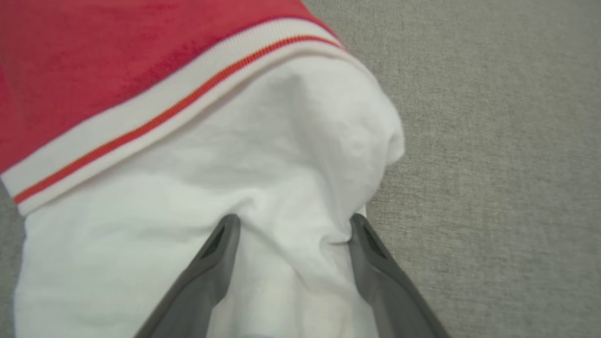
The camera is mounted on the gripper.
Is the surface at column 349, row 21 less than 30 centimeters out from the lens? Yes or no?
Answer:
Yes.
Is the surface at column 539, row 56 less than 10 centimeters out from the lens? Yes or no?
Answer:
No.
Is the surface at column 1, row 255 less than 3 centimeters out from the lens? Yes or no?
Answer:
No.
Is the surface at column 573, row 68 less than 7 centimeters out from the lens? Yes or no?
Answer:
No.
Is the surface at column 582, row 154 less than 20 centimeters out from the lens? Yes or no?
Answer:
Yes.
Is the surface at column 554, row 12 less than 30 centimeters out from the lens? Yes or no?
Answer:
Yes.
